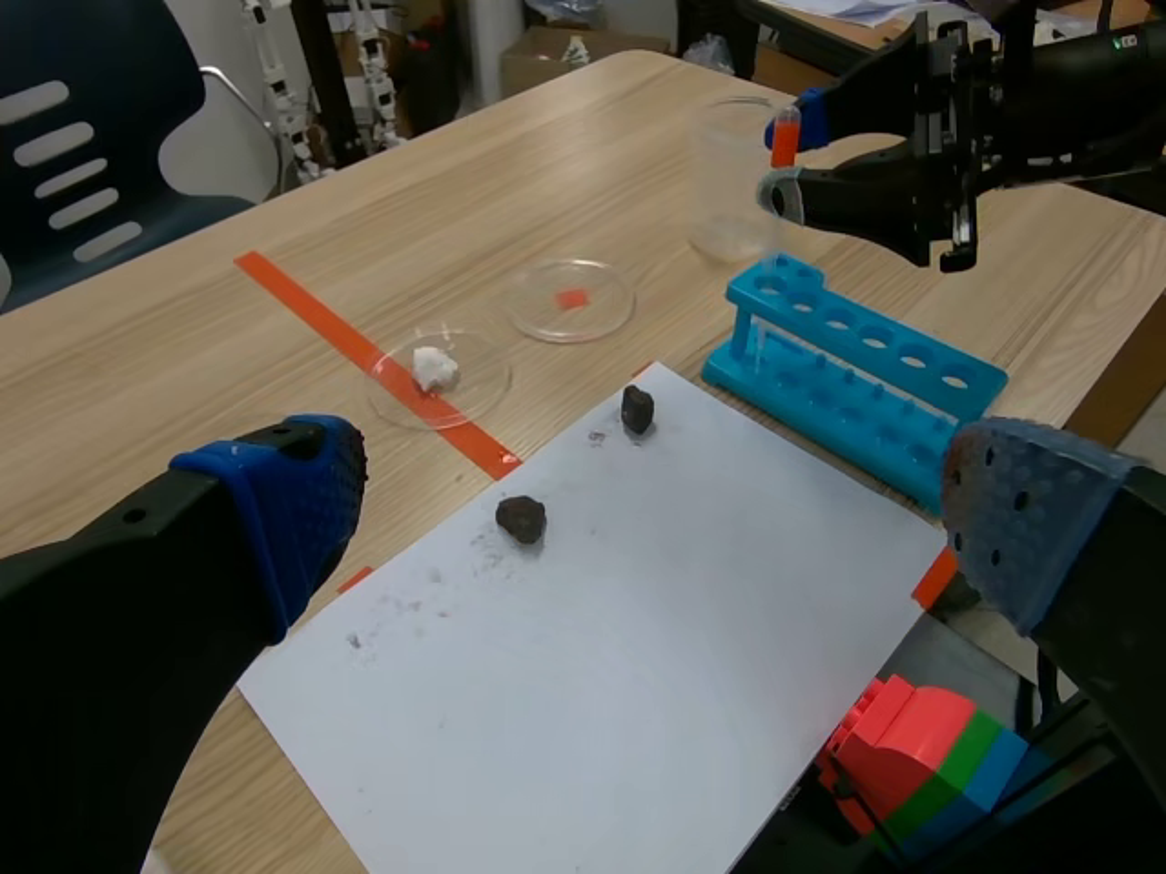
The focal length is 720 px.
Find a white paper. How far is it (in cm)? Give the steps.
Pixel: (638, 621)
Opposite edges: (493, 484), (754, 837)
Apparent size = sqrt((754 - 493)^2 + (837 - 484)^2) = 439 px
Real size: about 21.3 cm
Distance = focal length * real size / apparent size = 720 * 21.3 / 439 = 34.9 cm
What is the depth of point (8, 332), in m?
0.501
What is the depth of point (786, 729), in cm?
30.5
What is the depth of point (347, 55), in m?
1.887
